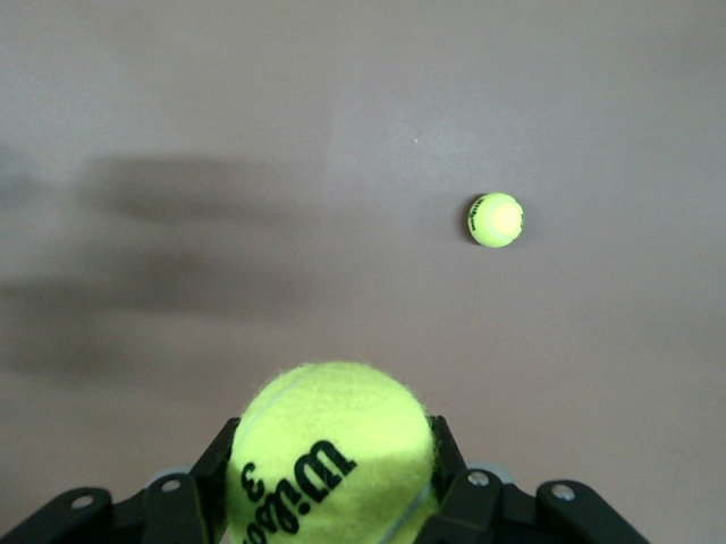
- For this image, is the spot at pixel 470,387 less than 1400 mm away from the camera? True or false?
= true
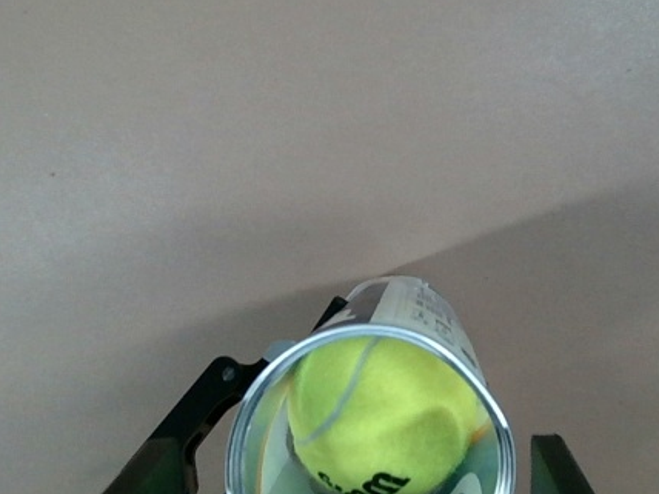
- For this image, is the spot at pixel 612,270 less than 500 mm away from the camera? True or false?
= true
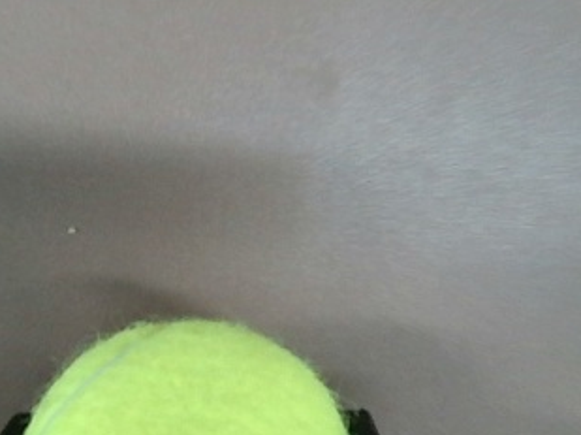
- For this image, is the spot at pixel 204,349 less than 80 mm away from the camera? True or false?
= false
